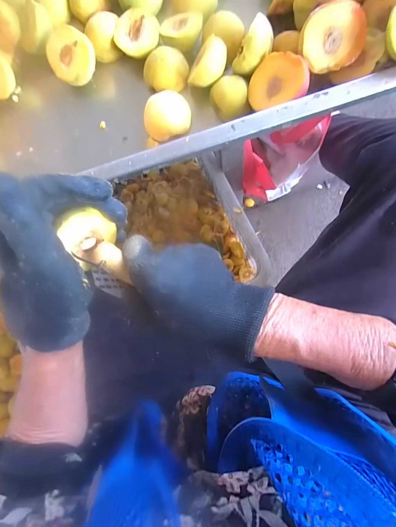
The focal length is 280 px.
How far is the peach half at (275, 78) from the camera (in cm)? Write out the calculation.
Edges: (249, 82), (309, 82)
Actual span ~ 7.4 cm
Span in pixels = 309 - 249 = 60 px
Depth = focal length * actual span / span in pixels = 280 * 7.4 / 60 = 34.5 cm
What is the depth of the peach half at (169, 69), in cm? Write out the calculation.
Edges: (163, 45), (163, 90)
Actual span ~ 5.9 cm
Span in pixels = 90 - 45 = 45 px
Depth = focal length * actual span / span in pixels = 280 * 5.9 / 45 = 36.7 cm
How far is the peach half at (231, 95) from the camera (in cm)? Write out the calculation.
Edges: (226, 74), (226, 121)
Actual span ~ 6.0 cm
Span in pixels = 121 - 74 = 47 px
Depth = focal length * actual span / span in pixels = 280 * 6.0 / 47 = 35.7 cm
